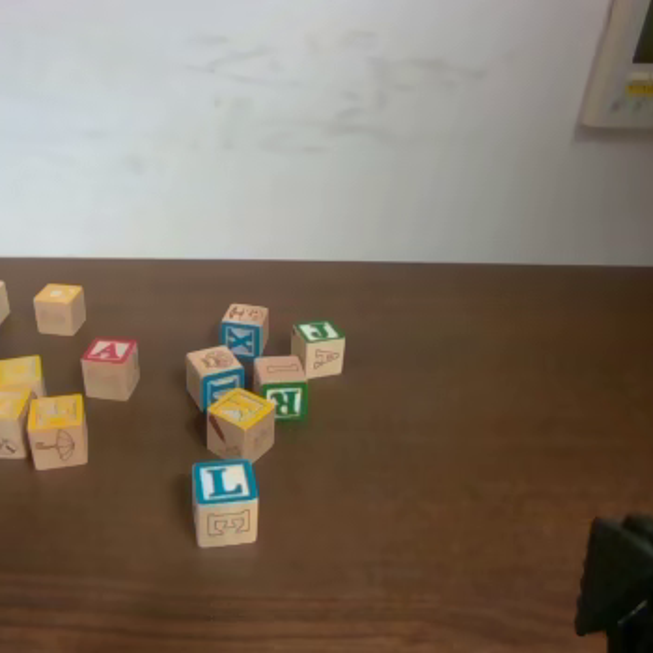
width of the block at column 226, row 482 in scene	0.03 m.
